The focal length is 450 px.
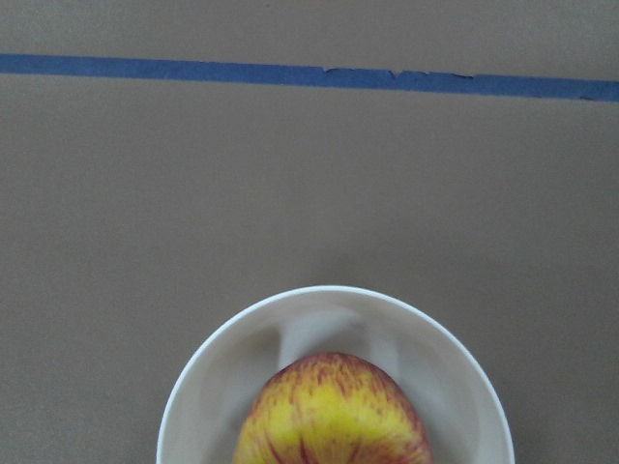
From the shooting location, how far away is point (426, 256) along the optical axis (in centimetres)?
20.3

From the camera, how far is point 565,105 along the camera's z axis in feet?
0.673

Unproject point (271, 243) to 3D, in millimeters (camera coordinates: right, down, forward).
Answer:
(-18, 4, 207)

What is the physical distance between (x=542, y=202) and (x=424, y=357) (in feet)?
0.293

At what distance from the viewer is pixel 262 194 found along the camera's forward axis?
20.9cm

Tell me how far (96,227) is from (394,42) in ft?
0.543

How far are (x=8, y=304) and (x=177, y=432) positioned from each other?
11.4 centimetres

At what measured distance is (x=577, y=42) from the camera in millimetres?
207

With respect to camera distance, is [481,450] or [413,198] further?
[413,198]

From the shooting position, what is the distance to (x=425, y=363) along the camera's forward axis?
0.597 feet

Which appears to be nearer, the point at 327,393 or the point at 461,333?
the point at 327,393

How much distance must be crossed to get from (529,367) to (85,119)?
0.770ft

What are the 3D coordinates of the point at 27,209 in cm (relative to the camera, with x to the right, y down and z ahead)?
(-13.5, -1.2, 21.4)

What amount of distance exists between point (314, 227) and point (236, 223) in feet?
0.119

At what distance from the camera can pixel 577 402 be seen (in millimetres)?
194

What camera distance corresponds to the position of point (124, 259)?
21.0cm

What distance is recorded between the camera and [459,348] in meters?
0.154

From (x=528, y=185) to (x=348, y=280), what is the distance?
9.2 centimetres

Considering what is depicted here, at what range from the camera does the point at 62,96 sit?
21.8 centimetres

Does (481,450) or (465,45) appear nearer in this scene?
(481,450)

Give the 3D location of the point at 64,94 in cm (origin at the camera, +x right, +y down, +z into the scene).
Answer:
(-11.9, -6.8, 21.8)
